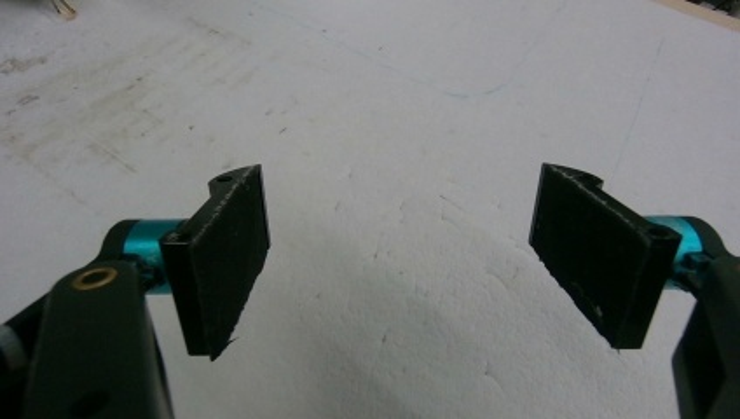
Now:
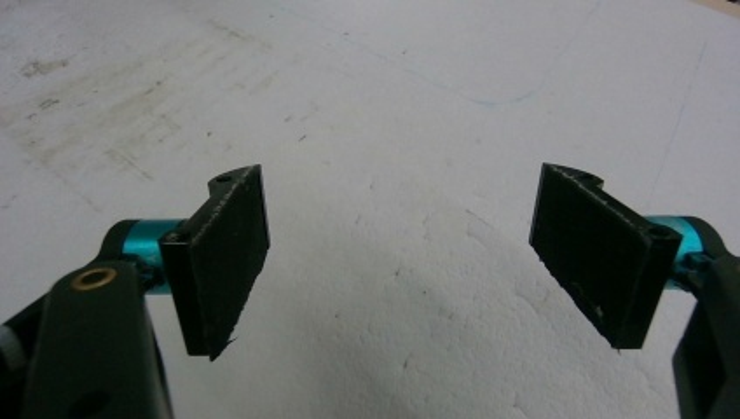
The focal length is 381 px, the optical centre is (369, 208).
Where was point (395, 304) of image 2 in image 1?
[373, 284]
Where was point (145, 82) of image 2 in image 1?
[126, 79]
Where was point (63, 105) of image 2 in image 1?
[43, 101]
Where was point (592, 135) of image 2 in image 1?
[558, 124]
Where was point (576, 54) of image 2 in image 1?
[544, 50]
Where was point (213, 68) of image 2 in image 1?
[194, 65]
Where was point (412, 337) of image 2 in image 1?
[390, 314]
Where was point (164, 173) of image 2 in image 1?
[148, 166]
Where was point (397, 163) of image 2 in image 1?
[374, 152]
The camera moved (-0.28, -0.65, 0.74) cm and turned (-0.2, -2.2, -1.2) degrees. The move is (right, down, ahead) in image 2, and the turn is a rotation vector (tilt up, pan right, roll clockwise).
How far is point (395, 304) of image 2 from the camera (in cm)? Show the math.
Same point in image 1: (373, 284)
Lens distortion: small
Corrected for the turn = (373, 284) rotated by (0.2, 2.2, 1.2) degrees = (386, 283)
Disparity in y = 283 − 304 = -21 px
Pixels from centre = 283 − 208 = 75 px
Depth = (focal length × move down − pixels from centre × move ahead) / disparity = (381 × (-0.65) − 75 × 0.74) / (-21) = (-247.65 − 55.5) / (-21) = -303.15 / (-21) = 14.4 cm
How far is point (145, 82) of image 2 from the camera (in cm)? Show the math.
Same point in image 1: (126, 79)
Lens distortion: small
Corrected for the turn = (126, 79) rotated by (0.2, 2.2, 1.2) degrees = (149, 76)
Disparity in y = 76 − 82 = -6 px, too small to triangulate
Depth ≈ 19.5 cm
